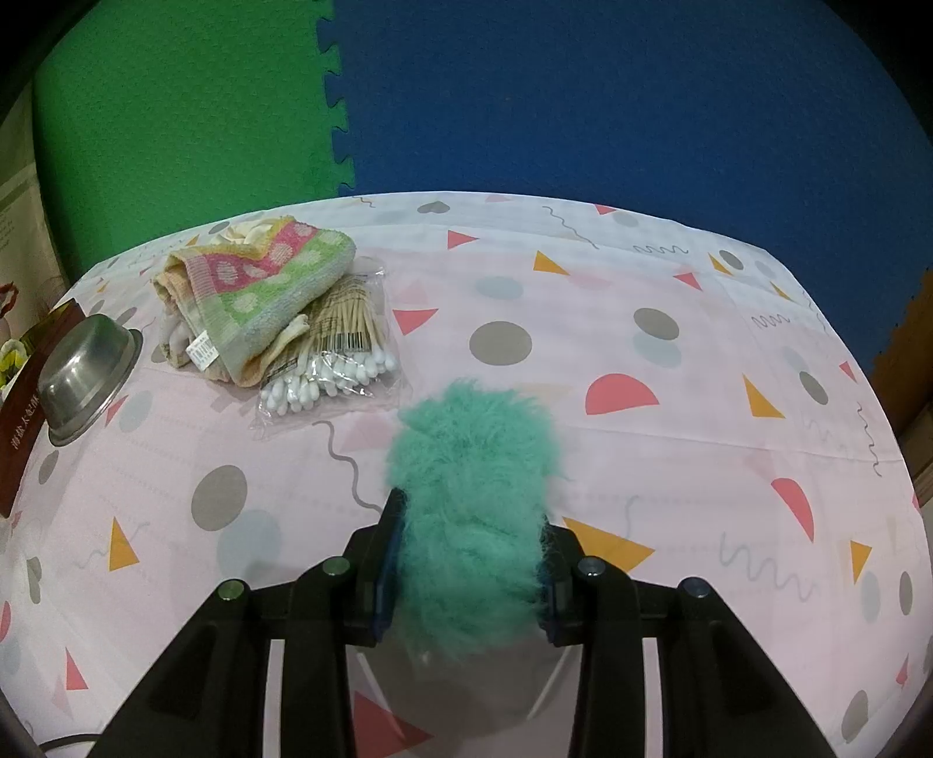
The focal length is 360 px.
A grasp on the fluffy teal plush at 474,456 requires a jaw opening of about 0.039 metres.
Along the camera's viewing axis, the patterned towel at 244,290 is 0.144 metres out.
